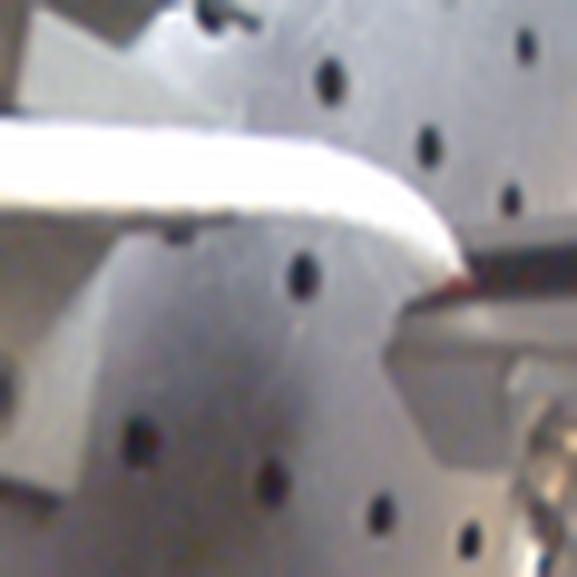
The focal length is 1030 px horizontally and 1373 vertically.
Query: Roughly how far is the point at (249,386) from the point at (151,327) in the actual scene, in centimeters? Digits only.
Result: 1.8
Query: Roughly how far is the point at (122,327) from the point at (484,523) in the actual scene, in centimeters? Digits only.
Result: 8.1
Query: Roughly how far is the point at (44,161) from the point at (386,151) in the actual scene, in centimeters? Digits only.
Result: 8.4
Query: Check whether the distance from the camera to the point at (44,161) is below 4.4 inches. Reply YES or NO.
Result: YES
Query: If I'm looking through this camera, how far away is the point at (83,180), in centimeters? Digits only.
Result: 9.3
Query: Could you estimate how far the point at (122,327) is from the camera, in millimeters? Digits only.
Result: 133
